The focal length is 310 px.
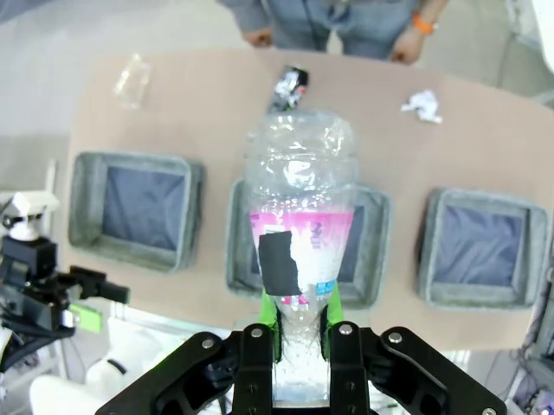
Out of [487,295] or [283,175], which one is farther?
[487,295]

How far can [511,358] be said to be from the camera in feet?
4.640

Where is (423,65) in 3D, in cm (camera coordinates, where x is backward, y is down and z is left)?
(-142.6, -79.3, -78.9)

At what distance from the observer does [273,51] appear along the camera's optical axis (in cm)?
60.8

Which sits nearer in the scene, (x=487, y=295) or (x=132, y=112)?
(x=487, y=295)

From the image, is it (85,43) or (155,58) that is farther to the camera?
(85,43)

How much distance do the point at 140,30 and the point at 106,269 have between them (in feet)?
5.265

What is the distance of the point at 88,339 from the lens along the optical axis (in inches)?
67.14

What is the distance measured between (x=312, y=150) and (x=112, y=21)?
7.349 ft

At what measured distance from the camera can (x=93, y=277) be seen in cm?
36.5

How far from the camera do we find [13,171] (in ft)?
5.801

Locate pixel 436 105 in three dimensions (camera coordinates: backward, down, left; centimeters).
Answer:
(-54.2, -21.3, -31.7)

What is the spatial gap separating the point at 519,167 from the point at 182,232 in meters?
0.730

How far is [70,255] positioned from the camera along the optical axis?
694 millimetres

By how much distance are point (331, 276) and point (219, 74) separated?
2.025 ft

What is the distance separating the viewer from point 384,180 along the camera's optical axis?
23.48 inches

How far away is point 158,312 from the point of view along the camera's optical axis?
66.6 centimetres

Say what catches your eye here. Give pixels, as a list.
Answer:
- clear cup (132, 79)
- clear plastic bottle (299, 233)
